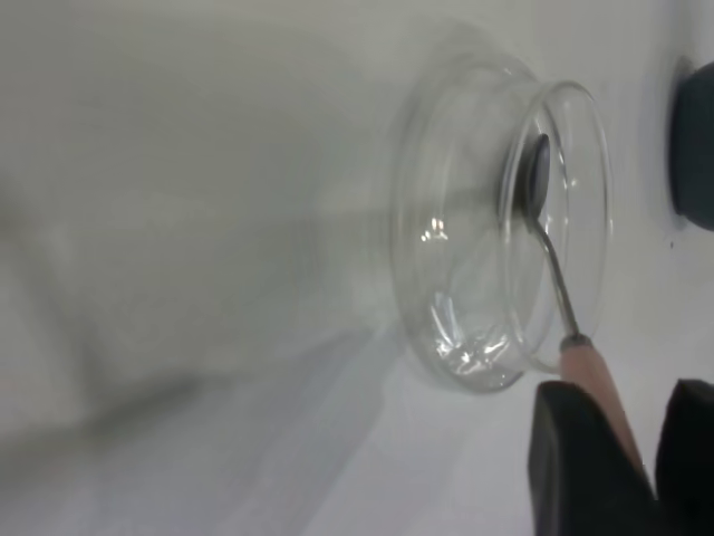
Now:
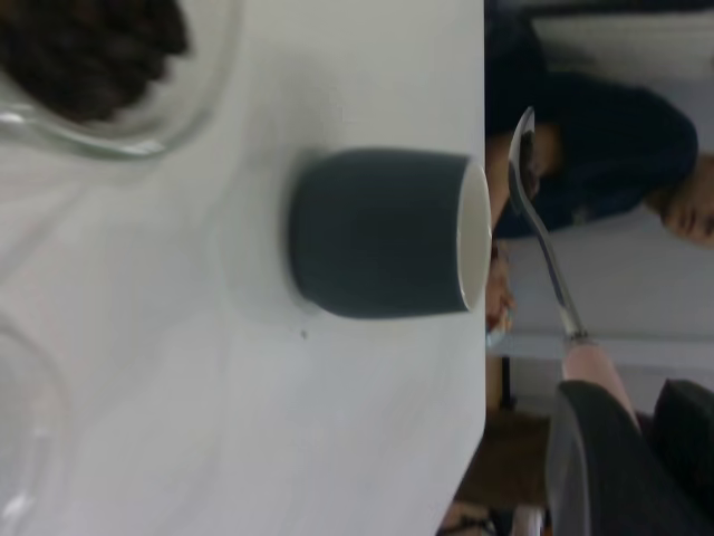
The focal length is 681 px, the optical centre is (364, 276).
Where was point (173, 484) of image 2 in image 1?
[593, 336]
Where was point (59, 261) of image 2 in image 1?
[559, 97]
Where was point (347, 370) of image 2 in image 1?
[691, 298]
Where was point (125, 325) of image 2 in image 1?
[583, 173]
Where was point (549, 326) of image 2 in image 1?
out of view
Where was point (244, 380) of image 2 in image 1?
[636, 266]
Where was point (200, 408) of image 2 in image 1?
[612, 276]
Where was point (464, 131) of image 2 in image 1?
out of view
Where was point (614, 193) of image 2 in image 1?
out of view
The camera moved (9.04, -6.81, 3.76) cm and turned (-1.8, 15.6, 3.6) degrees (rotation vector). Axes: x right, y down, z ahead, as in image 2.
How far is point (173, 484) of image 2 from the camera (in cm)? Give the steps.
Match in image 1: (593, 336)
Lens distortion: small
Corrected for the turn = (593, 336) rotated by (1.8, -15.6, -3.6) degrees = (402, 304)
Disparity in x = 402 - 173 = 229 px
Pixels from centre = 402 - 364 = 38 px
Depth = (focal length * move right - pixels from centre * move ahead) / disparity = (681 * 9.04 - 38 * 3.76) / 229 = (6156.24 - 142.88) / 229 = 6013.36 / 229 = 26.3 cm
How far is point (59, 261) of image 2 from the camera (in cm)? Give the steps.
Match in image 1: (559, 97)
Lens distortion: small
Corrected for the turn = (559, 97) rotated by (1.8, -15.6, -3.6) degrees = (358, 75)
Disparity in x = 358 - 59 = 299 px
Pixels from centre = 358 - 364 = -6 px
Depth = (focal length * move right - pixels from centre * move ahead) / disparity = (681 * 9.04 - (-6) * 3.76) / 299 = (6156.24 - (-22.56)) / 299 = 6178.8 / 299 = 20.7 cm
